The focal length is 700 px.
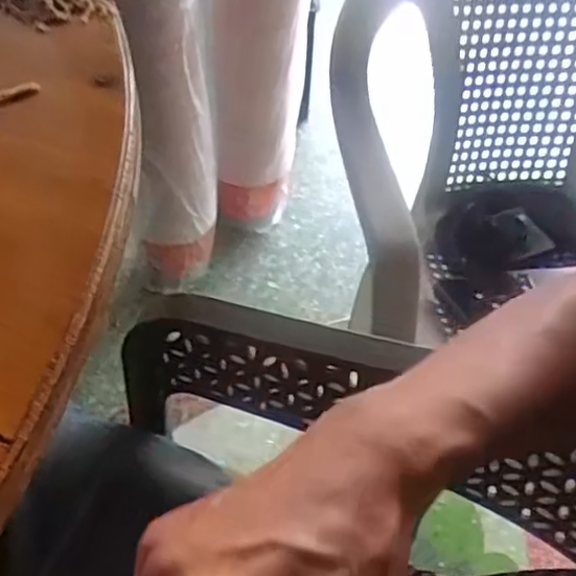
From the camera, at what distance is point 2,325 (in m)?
0.332

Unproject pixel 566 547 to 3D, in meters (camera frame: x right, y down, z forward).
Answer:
(0.184, 0.171, 0.461)

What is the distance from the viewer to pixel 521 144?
36.75 inches

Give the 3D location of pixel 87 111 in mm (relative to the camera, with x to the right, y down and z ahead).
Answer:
(-128, -112, 442)

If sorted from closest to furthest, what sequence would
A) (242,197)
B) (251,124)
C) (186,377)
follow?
(186,377) < (251,124) < (242,197)

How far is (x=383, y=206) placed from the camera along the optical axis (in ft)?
2.081

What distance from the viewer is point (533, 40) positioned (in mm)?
860

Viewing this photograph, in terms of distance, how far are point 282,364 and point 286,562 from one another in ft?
0.817

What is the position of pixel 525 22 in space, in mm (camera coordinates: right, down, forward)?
(283, -316, 841)

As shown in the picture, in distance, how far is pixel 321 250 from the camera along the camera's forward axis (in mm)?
1430

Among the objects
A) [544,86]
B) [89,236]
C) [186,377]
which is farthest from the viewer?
[544,86]

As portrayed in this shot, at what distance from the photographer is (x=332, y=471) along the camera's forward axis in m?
0.246

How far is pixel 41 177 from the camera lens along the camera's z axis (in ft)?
1.318

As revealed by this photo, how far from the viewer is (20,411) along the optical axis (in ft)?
0.996

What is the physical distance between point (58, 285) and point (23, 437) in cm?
8.0

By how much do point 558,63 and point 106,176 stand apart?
0.684 m

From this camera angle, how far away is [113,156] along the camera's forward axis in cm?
41.8

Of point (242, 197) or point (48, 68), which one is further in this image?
point (242, 197)

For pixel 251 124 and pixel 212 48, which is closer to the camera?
pixel 212 48

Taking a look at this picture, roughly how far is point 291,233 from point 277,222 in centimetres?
3.8

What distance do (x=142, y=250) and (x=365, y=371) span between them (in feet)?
2.980

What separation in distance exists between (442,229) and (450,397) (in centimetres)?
63.9

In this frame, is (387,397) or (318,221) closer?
(387,397)
